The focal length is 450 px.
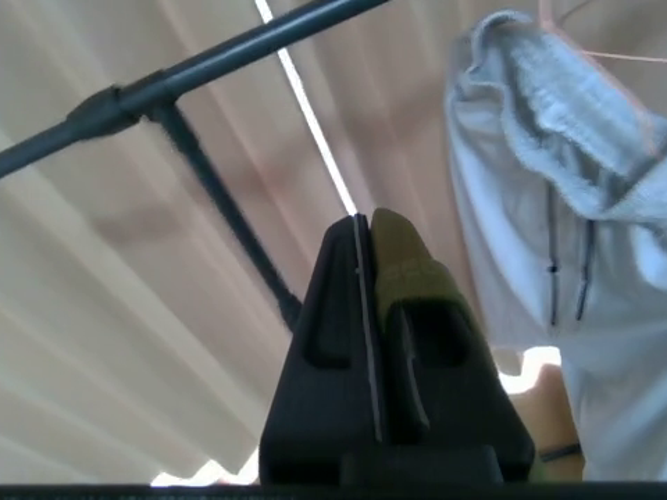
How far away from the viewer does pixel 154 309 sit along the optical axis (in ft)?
3.093

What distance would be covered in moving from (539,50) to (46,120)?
699mm

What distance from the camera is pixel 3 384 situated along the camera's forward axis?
0.964 metres

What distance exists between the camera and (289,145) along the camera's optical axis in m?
0.767

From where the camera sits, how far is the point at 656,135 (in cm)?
33.2

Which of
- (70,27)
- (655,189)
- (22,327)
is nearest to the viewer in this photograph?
(655,189)

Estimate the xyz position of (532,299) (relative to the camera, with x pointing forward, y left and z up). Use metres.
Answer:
(0.590, -0.260, -0.065)

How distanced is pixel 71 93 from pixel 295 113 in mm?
339

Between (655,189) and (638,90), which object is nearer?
(655,189)

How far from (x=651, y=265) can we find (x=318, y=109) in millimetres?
519

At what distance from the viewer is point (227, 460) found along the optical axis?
135.5cm

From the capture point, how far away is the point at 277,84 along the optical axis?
697 millimetres

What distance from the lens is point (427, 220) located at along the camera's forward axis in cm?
88.2

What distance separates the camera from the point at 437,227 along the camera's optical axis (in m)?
0.895

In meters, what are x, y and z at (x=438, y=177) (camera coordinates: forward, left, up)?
(0.818, -0.189, 0.131)

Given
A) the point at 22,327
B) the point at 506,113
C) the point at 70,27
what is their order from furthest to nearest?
the point at 22,327
the point at 70,27
the point at 506,113

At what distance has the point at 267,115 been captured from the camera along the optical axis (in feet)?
2.400

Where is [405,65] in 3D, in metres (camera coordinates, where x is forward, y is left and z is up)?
(0.685, -0.108, 0.278)

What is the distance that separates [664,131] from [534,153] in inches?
4.37

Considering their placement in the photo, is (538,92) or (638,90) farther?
(638,90)

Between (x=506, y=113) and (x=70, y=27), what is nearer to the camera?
(x=506, y=113)

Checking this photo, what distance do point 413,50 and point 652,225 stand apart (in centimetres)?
45.3

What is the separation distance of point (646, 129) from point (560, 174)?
69 mm
